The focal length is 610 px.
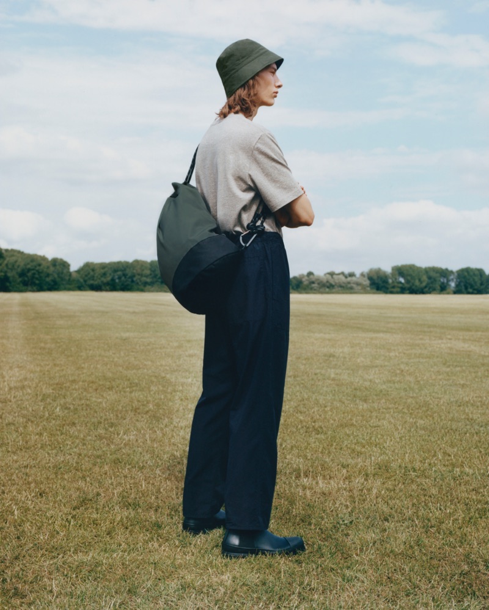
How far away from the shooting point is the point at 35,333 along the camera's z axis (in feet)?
55.2

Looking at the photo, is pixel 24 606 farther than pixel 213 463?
No

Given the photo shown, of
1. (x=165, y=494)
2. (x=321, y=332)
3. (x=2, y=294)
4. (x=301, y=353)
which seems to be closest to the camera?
(x=165, y=494)

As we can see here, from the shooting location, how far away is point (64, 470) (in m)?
4.31

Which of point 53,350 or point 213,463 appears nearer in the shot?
point 213,463

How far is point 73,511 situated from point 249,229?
1.92 metres

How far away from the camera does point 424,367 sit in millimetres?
10453

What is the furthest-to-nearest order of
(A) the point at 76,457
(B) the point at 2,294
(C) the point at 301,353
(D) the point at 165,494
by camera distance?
(B) the point at 2,294, (C) the point at 301,353, (A) the point at 76,457, (D) the point at 165,494

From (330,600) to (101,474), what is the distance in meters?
2.17

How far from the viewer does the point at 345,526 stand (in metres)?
3.32

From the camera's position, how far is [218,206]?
297 cm

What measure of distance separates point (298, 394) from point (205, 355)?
183 inches

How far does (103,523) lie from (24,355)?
900cm

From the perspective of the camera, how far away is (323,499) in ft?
12.3

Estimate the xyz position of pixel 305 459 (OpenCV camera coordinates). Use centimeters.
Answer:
(47, 117, 466)

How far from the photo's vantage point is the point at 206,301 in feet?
9.64

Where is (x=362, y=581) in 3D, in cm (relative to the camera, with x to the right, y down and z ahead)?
(52, 121, 269)

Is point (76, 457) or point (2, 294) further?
point (2, 294)

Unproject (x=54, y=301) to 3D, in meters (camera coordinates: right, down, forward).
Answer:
(-14.46, -0.23, 46.69)

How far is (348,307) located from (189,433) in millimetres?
36745

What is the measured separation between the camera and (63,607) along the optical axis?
244cm

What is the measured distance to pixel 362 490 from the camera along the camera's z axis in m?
3.93

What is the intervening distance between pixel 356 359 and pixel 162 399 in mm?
5366
